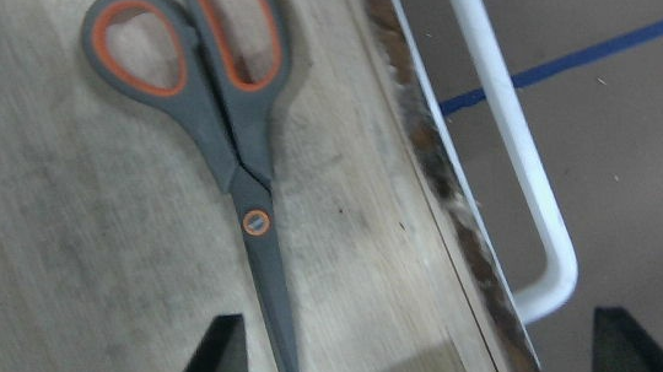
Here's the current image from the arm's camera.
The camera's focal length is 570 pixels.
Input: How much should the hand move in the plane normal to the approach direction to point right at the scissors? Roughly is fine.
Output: left 77 mm, then up 57 mm
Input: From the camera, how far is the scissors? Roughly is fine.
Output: 230 mm
